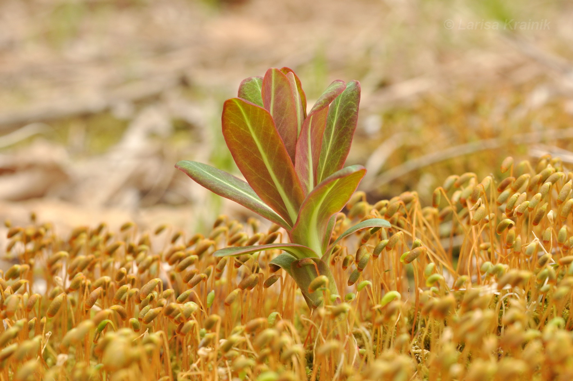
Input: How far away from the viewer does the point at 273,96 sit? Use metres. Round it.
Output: Depth: 0.10 m.
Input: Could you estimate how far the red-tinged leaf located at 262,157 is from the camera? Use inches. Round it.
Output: Estimated at 4 in.
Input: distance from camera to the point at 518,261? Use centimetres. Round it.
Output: Its depth is about 11 cm.
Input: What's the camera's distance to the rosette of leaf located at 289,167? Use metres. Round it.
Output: The depth is 0.10 m.
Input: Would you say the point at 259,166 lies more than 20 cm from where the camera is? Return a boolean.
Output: False
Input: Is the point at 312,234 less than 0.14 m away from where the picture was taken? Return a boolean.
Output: True
